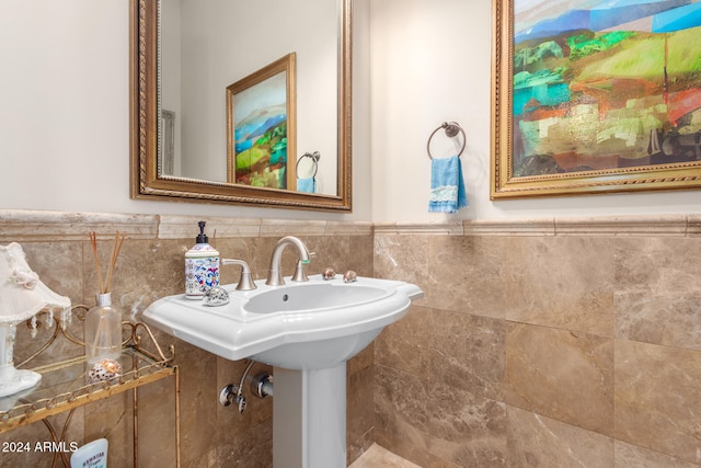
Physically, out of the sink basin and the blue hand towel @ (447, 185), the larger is the sink basin.
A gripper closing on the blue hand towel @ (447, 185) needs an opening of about 12 cm.
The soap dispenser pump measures 8 cm across.
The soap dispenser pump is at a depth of 99 cm.
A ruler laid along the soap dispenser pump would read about 19 cm.
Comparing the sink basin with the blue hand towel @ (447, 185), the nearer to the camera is the sink basin.
